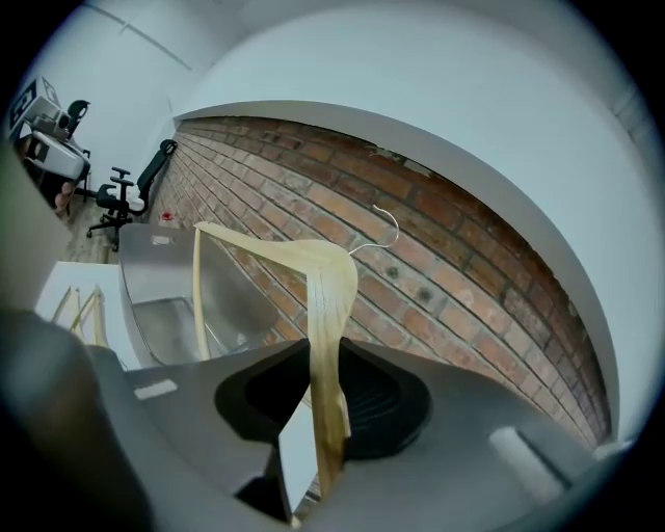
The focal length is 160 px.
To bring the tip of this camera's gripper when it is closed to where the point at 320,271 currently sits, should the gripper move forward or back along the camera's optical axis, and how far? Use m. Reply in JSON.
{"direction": "forward", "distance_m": 0.021}

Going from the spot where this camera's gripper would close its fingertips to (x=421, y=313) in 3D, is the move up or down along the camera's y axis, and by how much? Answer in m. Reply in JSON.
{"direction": "down", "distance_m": 0.058}

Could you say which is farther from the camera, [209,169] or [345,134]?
[209,169]

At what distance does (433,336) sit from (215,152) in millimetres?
1174

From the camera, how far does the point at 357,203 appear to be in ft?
1.19

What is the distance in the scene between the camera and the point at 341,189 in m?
0.38

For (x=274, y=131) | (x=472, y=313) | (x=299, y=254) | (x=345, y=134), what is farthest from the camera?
(x=274, y=131)

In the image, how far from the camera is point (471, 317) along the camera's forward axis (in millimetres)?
263

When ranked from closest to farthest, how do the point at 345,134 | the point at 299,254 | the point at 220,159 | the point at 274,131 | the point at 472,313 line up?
the point at 299,254 → the point at 472,313 → the point at 345,134 → the point at 274,131 → the point at 220,159

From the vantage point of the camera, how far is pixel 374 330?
1.095 feet

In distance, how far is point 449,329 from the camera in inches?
10.95

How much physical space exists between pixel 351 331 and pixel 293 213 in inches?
13.64

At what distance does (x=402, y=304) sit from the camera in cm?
31.8

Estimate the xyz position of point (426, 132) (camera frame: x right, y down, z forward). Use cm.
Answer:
(16.1, -21.5, 19.0)

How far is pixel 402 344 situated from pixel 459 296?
6.45 inches

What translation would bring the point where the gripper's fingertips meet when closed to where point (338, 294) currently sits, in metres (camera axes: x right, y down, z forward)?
(0.014, -0.028, 0.015)

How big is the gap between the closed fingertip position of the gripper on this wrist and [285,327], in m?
0.35

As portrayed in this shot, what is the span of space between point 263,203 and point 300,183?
0.14 metres

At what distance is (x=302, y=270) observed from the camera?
5.14 inches

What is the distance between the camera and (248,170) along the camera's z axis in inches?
19.96

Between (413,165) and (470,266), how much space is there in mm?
267

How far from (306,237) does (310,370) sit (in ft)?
1.12

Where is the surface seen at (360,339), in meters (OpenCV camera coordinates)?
(0.073, 0.181, 0.342)

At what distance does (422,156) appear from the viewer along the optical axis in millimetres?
250

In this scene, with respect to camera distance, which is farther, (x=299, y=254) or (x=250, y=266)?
(x=250, y=266)

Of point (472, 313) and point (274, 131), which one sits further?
point (274, 131)

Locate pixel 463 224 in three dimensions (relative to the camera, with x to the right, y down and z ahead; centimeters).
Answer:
(29.7, -8.2, 27.8)
